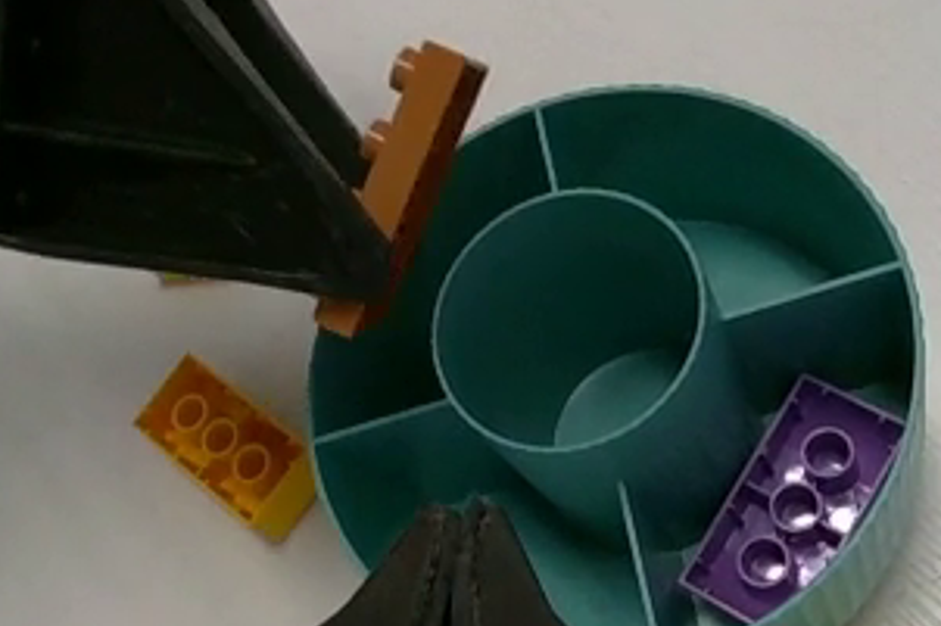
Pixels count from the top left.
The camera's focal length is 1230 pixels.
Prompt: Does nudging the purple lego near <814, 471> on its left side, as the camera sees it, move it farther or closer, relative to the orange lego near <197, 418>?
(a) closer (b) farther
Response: (b)

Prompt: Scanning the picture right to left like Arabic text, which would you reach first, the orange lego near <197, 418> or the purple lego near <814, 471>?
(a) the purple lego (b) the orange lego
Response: (a)

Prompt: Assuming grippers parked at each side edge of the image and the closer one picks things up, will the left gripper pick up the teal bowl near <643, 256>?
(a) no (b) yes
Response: (a)

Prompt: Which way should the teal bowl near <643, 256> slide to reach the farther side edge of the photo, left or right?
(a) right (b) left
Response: (b)

